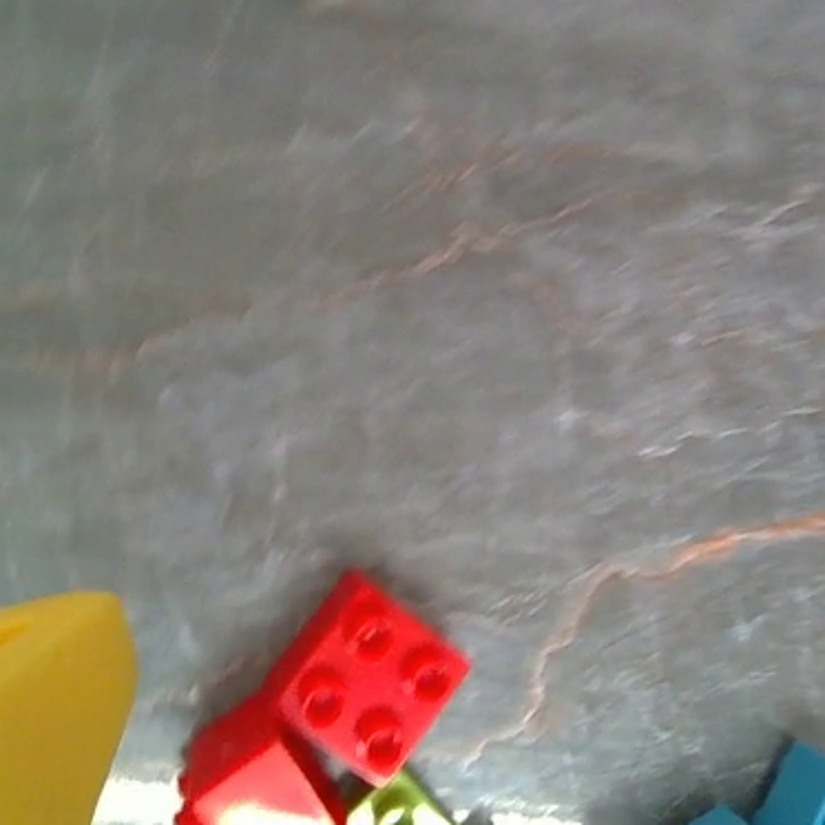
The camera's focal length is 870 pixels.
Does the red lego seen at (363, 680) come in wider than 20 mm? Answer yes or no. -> Yes
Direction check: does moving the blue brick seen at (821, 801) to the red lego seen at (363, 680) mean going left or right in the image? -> Left
